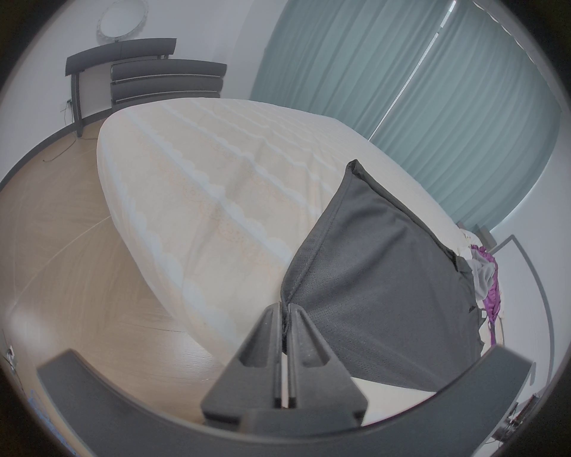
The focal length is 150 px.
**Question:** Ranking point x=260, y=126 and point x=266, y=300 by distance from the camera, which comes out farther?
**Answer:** point x=260, y=126

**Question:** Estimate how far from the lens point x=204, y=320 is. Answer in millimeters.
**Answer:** 91

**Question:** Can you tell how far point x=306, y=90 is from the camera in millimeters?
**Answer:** 1338

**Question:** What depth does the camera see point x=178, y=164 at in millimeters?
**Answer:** 149

